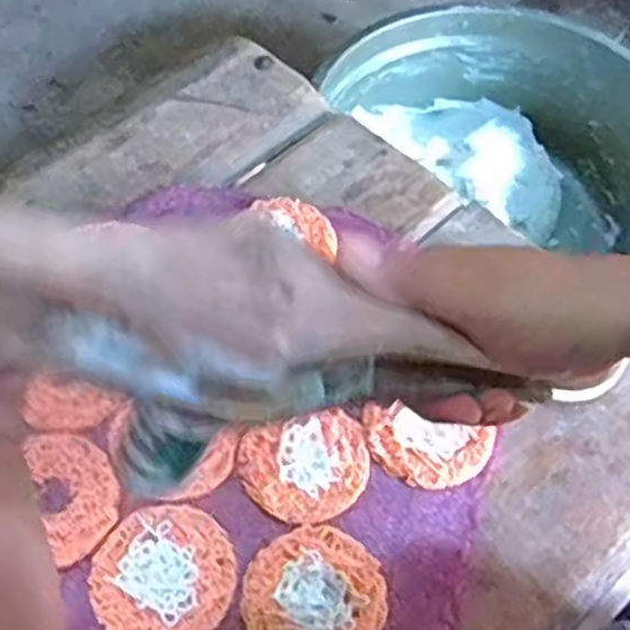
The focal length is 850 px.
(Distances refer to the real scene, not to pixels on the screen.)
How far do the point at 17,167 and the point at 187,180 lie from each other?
13.5 cm

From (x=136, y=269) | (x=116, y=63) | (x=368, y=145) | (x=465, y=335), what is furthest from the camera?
(x=116, y=63)

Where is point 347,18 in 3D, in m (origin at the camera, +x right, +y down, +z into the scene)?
(0.048, -0.438, 1.228)

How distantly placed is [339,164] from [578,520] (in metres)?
0.316

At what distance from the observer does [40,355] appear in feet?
0.888

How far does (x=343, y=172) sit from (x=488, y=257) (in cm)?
36.6

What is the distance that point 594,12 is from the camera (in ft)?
4.154

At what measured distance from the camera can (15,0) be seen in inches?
49.22

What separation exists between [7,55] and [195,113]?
2.091 ft

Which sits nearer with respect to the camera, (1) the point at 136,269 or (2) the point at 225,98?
(1) the point at 136,269

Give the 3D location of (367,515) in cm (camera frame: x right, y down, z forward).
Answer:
(3.2, 12.2, 52.0)

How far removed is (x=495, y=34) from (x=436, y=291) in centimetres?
78.2

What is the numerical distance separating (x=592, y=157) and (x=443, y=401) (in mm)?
795

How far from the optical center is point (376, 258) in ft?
0.993

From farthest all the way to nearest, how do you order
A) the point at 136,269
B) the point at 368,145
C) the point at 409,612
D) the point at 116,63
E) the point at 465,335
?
the point at 116,63 → the point at 368,145 → the point at 409,612 → the point at 465,335 → the point at 136,269

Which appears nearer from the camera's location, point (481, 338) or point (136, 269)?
point (136, 269)

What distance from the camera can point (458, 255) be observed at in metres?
0.306

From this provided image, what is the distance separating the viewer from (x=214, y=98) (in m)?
0.693

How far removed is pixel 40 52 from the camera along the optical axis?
3.919 ft

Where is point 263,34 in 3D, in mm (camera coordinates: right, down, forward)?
(-74, -408, 1211)

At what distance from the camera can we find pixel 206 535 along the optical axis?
1.675 ft

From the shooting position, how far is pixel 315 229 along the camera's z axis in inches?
24.40

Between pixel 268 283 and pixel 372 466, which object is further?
pixel 372 466
